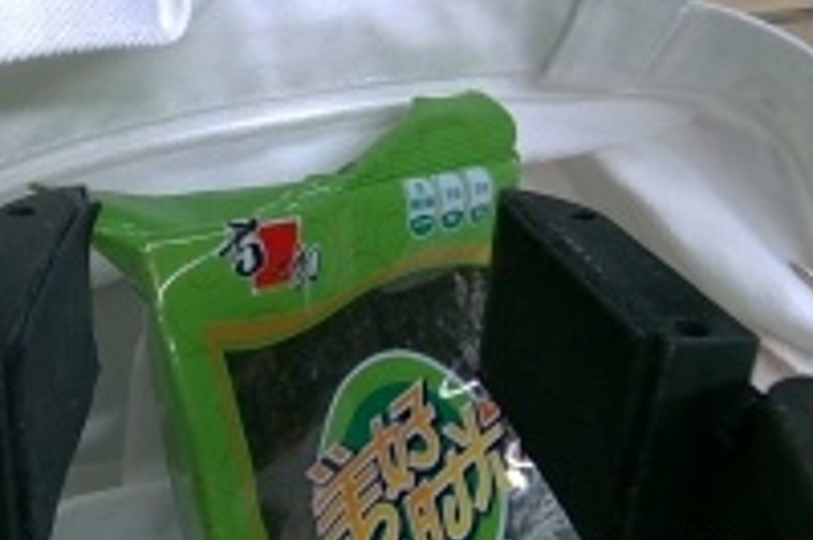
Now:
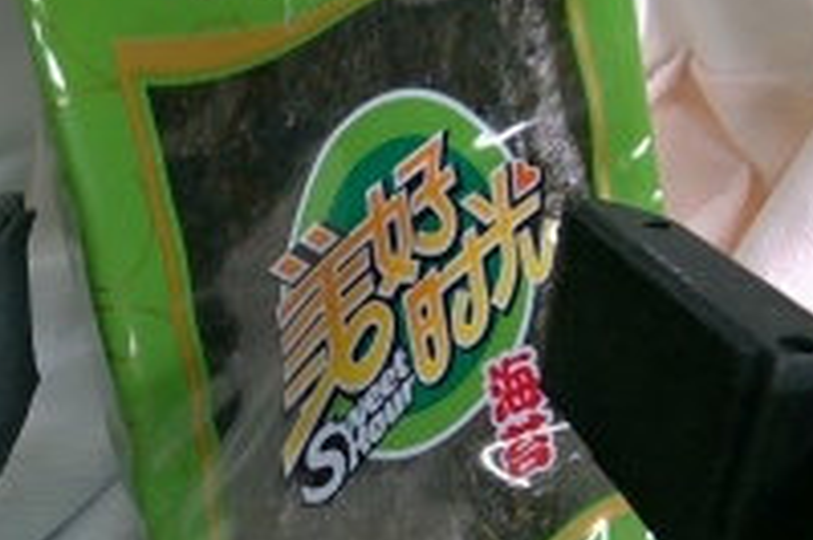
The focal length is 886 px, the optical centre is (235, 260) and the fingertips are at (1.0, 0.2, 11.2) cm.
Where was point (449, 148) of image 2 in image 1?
[428, 391]
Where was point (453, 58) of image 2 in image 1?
[425, 329]
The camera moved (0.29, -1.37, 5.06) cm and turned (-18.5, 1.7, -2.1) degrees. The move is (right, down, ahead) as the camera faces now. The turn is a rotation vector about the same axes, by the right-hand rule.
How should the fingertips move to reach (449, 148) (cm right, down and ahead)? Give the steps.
Match in image 1: (428, 391)
Lens distortion: small
Without the rotation = (428, 391) rotated by (18.5, -1.7, 2.1) degrees = (401, 109)
Disparity in x = 401 - 449 = -48 px
Pixels from centre = 401 - 235 = 166 px
Depth = (focal length · move right - pixels from centre · move ahead) / disparity = (886 · 0.29 - 166 · 5.06) / (-48) = (256.94 - 839.96) / (-48) = -583.02 / (-48) = 12.1 cm
Right of the camera = (x - centre x) · depth / focal length = (449 - 235) · 12.1 / 886 = 2.9 cm
Down from the camera = (y - centre y) · depth / focal length = (148 - 260) · 12.1 / 886 = -1.5 cm
From the fingertips = (right, down, depth) - fingertips = (2.9, -1.5, 12.1) - (1.0, 0.2, 11.2) = (1.9, -1.7, 0.9) cm
Between the fingers? maybe
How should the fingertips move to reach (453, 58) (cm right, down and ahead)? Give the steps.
Match in image 1: (425, 329)
Lens distortion: small
Without the rotation = (425, 329) rotated by (18.5, -1.7, 2.1) degrees = (405, 46)
Disparity in x = 405 - 453 = -48 px
Pixels from centre = 405 - 235 = 170 px
Depth = (focal length · move right - pixels from centre · move ahead) / disparity = (886 · 0.29 - 170 · 5.06) / (-48) = (256.94 - 860.2) / (-48) = -603.26 / (-48) = 12.6 cm
Right of the camera = (x - centre x) · depth / focal length = (453 - 235) · 12.6 / 886 = 3.1 cm
Down from the camera = (y - centre y) · depth / focal length = (58 - 260) · 12.6 / 886 = -2.9 cm
From the fingertips = (right, down, depth) - fingertips = (3.1, -2.9, 12.6) - (1.0, 0.2, 11.2) = (2.1, -3.1, 1.4) cm
Between the fingers? no
